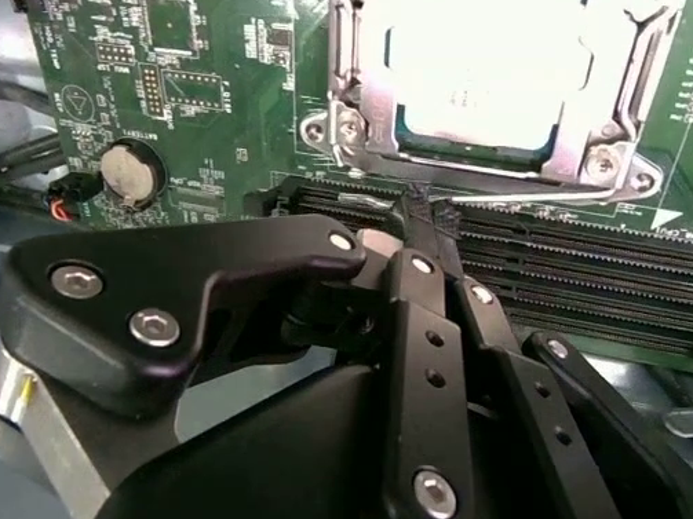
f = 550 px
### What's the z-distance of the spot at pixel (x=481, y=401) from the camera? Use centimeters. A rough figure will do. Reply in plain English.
From the lens, the spot at pixel (x=481, y=401) is about 10 cm away.

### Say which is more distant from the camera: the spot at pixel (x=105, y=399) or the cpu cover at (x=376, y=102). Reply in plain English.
In this photo, of the spot at pixel (x=105, y=399) and the cpu cover at (x=376, y=102), the more distant one is the cpu cover at (x=376, y=102).

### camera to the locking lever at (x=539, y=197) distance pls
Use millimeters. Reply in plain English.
Measured from the camera, the locking lever at (x=539, y=197) is 154 mm away.

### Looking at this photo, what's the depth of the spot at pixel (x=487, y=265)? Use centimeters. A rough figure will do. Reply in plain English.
The spot at pixel (x=487, y=265) lies at roughly 17 cm from the camera.

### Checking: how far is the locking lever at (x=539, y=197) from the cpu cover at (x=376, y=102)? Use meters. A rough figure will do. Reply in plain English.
The distance from the locking lever at (x=539, y=197) to the cpu cover at (x=376, y=102) is 0.05 m.

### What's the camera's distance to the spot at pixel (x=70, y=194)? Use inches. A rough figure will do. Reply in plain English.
The camera is separated from the spot at pixel (x=70, y=194) by 8 in.

